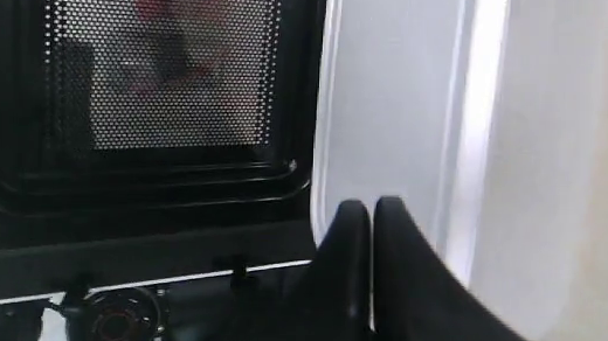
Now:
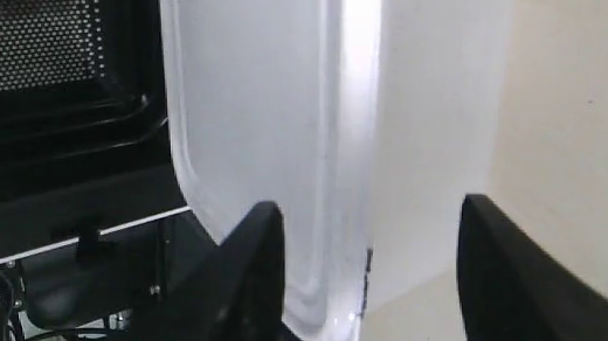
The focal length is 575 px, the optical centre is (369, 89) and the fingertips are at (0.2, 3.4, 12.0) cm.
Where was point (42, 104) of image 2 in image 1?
[211, 159]
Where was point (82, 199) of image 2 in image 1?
[237, 238]
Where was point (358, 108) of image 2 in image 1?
[469, 181]
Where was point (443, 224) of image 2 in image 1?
[540, 295]
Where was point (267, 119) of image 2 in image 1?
[395, 184]
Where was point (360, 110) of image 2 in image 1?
[470, 184]
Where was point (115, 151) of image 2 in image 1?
[265, 203]
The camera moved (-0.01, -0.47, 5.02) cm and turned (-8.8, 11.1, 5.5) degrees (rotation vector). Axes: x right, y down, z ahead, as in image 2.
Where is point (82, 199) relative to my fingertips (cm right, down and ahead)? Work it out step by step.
In image 1: (237, 238)
Lens distortion: small
With the camera's turn undone = (237, 238) rotated by (8.8, -11.1, -5.5) degrees = (130, 171)
Disparity in x = 130 - 82 = 48 px
Pixels from centre = 130 - 369 = -239 px
Depth = (focal length × move right - pixels from centre × move ahead) / disparity = (575 × (-0.01) - (-239) × 5.02) / 48 = (-5.75 - (-1199.78)) / 48 = 1194.03 / 48 = 24.9 cm
Right of the camera ≈ -12.2 cm
Down from the camera ≈ 4.7 cm
From the fingertips = (right, down, depth) - fingertips = (-12.2, 4.7, 24.9) - (0.2, 3.4, 12.0) = (-12.4, 1.3, 12.9) cm
Between the fingers? no
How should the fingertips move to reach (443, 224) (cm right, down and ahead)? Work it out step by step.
In image 1: (540, 295)
Lens distortion: small
With the camera's turn undone = (540, 295) rotated by (8.8, -11.1, -5.5) degrees = (433, 183)
Disparity in y = 183 - 224 = -41 px
Pixels from centre = 183 - 89 = 94 px
Depth = (focal length × move down - pixels from centre × move ahead) / disparity = (575 × (-0.47) - 94 × 5.02) / (-41) = (-270.25 - 471.88) / (-41) = -742.13 / (-41) = 18.1 cm
Right of the camera = (x - centre x) × depth / focal length = (443 - 369) × 18.1 / 575 = 2.3 cm
Down from the camera = (y - centre y) × depth / focal length = (224 - 89) × 18.1 / 575 = 4.2 cm
From the fingertips = (right, down, depth) - fingertips = (2.3, 4.2, 18.1) - (0.2, 3.4, 12.0) = (2.1, 0.8, 6.1) cm
Between the fingers? no
